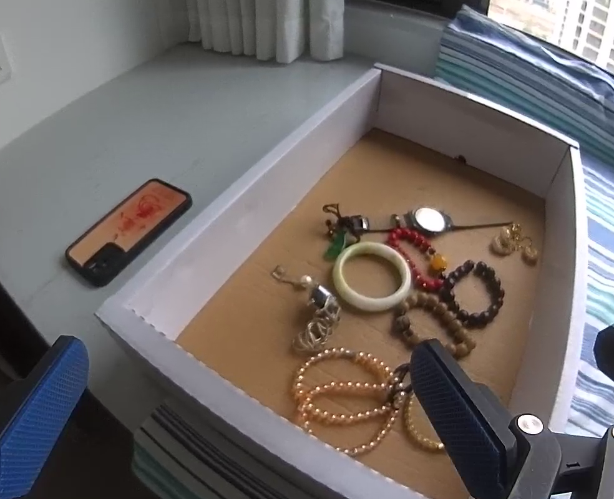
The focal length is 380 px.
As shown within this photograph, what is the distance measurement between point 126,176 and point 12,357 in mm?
396

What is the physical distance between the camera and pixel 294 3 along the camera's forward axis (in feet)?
2.064

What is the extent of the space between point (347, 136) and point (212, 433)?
38.3cm

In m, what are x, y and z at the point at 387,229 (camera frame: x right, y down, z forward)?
(0.089, -0.021, 0.414)

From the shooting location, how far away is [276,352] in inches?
12.59

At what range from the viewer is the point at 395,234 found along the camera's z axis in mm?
408

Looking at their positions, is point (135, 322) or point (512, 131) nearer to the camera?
point (135, 322)

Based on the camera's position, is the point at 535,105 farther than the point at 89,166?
Yes

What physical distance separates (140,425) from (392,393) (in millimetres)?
205

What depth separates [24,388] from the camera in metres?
0.070

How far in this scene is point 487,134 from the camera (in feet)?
1.532

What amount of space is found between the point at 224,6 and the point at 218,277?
2.051 ft

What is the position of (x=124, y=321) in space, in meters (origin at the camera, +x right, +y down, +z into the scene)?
(-0.115, 0.048, 0.223)

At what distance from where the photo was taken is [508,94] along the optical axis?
0.612 meters

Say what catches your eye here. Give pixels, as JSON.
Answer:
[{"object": "grey window ledge", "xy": [126, 137]}]

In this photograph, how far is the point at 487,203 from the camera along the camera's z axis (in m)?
0.458

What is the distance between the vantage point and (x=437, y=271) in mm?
383

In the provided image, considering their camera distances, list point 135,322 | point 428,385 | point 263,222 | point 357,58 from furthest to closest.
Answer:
1. point 357,58
2. point 263,222
3. point 135,322
4. point 428,385
